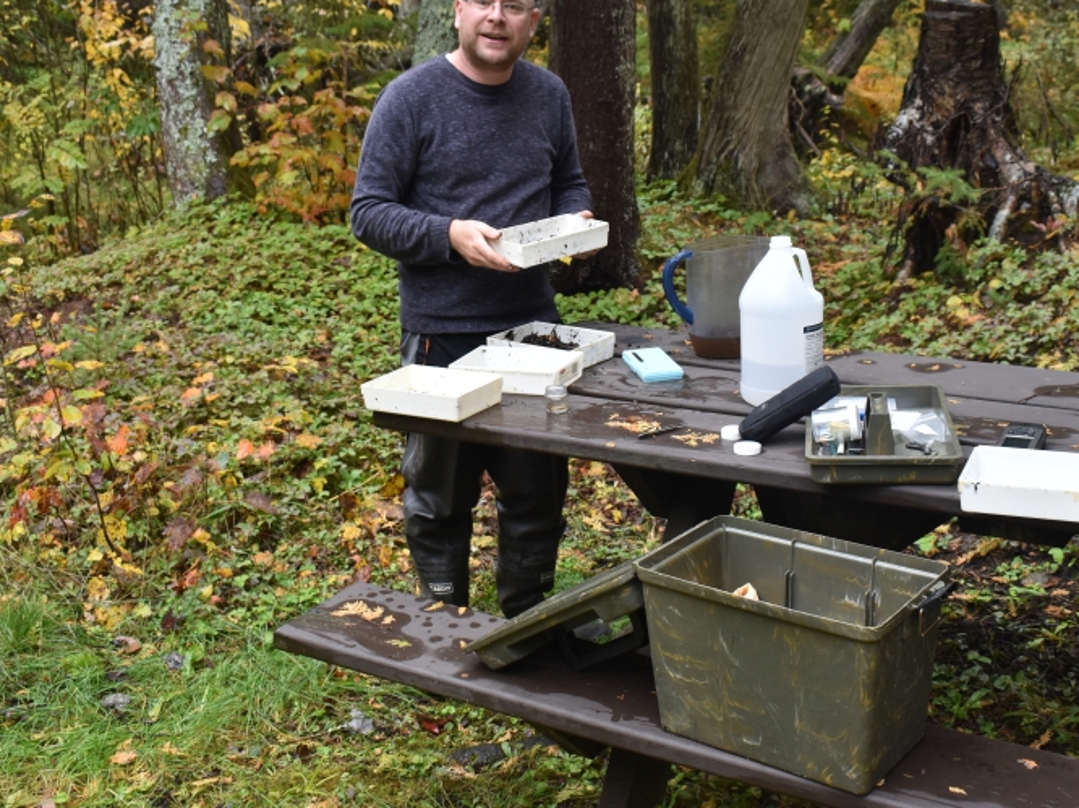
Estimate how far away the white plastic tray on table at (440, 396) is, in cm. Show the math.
Endpoints: (361, 384), (501, 400)
Physical span ≈ 37.0 cm
Apparent span = sqrt((501 - 361)^2 + (400 - 384)^2) = 141 px
Focal length ≈ 1190 px
Depth = focal length * physical span / apparent span = 1190 * 37.0 / 141 = 312.3 cm
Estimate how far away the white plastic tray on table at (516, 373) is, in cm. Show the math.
Endpoints: (450, 364), (581, 375)
Physical span ≈ 36.7 cm
Apparent span = sqrt((581 - 450)^2 + (375 - 364)^2) = 131 px
Depth = focal length * physical span / apparent span = 1190 * 36.7 / 131 = 333.4 cm
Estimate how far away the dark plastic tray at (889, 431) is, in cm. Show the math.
Endpoints: (804, 436), (958, 436)
Physical span ≈ 31.8 cm
Apparent span = 958 - 804 = 154 px
Depth = focal length * physical span / apparent span = 1190 * 31.8 / 154 = 245.7 cm
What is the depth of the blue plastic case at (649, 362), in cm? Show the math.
Endpoints: (621, 354), (683, 377)
Physical span ≈ 18.5 cm
Apparent span = sqrt((683 - 621)^2 + (377 - 354)^2) = 66 px
Depth = focal length * physical span / apparent span = 1190 * 18.5 / 66 = 333.6 cm
